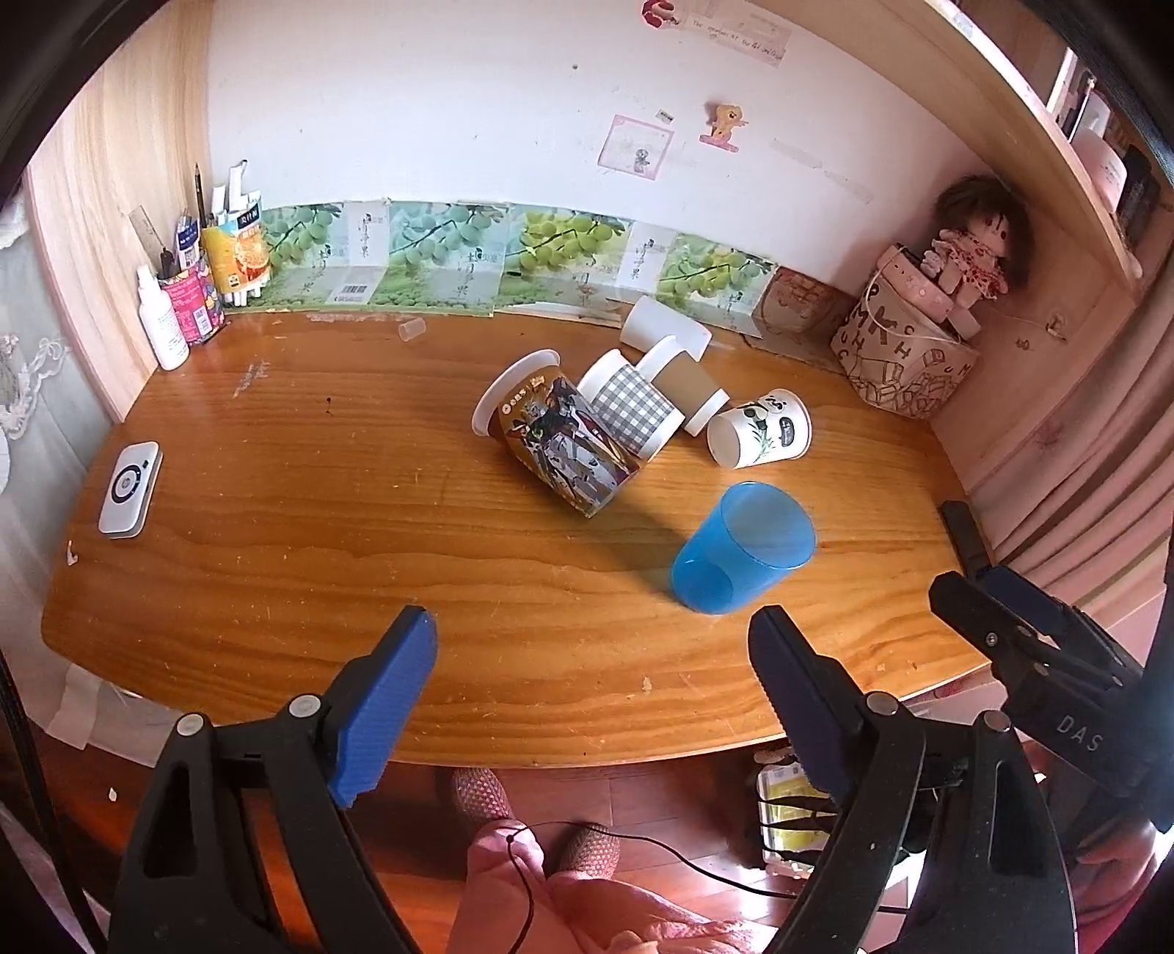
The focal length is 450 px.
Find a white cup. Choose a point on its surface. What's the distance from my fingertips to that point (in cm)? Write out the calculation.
Where the fingertips would meet: pixel (587, 608), depth ≈ 13.1 cm
White cup: pixel (650, 323), depth ≈ 44.9 cm
Ahead = object depth − fingertip depth = 44.9 − 13.1 = 31.8 cm
Right of the fingertips ≈ 6.6 cm
Down from the fingertips ≈ -21.1 cm
Straight-line distance = √(ahead² + right² + down²) = √(31.8² + 6.6² + (-21.1)²) = 38.7 cm
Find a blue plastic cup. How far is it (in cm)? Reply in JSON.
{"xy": [756, 534], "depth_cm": 25.8}
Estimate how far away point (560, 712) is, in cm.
26.4
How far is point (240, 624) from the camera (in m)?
0.24
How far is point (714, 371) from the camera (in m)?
0.51
